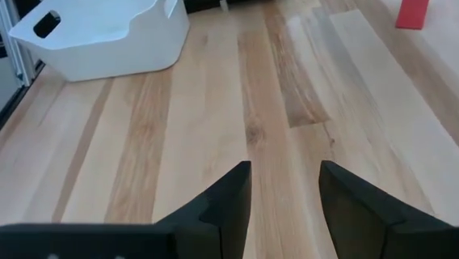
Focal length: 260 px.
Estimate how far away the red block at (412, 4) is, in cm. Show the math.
True size ≈ 2.9 cm
Opposite edges: (402, 2), (426, 8)
Size in the image = √((426 − 402)² + (8 − 2)²) = 25 px
Distance = focal length × true size / size in the image = 260 × 2.9 / 25 = 30.2 cm
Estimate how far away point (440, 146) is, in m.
0.216
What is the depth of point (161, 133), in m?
0.283
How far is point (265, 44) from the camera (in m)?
0.351
